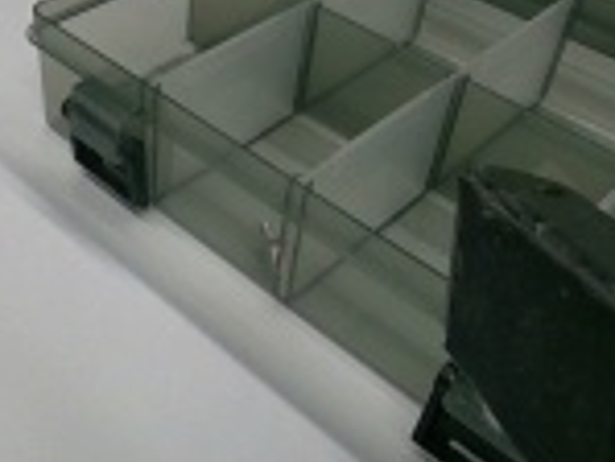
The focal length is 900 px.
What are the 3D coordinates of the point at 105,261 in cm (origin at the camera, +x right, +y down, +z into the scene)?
(-5.3, 0.8, 22.8)

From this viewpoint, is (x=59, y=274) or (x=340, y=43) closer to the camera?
(x=59, y=274)

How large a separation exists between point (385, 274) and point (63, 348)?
7.6cm

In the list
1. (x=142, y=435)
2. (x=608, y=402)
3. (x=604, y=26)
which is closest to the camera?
(x=608, y=402)

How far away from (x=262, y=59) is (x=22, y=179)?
7.5 centimetres

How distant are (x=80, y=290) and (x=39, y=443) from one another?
0.044 meters

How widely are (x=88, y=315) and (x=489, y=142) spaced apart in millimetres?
112

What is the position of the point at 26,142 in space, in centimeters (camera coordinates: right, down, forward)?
(-8.4, -2.6, 25.7)

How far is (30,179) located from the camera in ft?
0.806

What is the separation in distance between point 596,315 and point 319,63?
19.6 cm

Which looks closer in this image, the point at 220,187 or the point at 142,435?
the point at 142,435

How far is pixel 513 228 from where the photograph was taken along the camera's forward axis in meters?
0.090

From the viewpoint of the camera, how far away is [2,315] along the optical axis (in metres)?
0.211

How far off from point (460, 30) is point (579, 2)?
0.149 feet

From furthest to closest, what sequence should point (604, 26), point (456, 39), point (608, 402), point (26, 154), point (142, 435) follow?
point (456, 39) → point (604, 26) → point (26, 154) → point (142, 435) → point (608, 402)

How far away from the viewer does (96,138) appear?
0.226m

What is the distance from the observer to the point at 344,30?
0.252 m

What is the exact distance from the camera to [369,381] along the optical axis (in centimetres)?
21.5

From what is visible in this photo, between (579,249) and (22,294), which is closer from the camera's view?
(579,249)

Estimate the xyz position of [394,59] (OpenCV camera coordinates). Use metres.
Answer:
(0.022, -0.046, 0.247)

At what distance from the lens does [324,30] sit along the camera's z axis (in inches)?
10.09

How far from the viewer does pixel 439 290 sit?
184mm

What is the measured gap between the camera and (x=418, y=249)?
24.6 cm
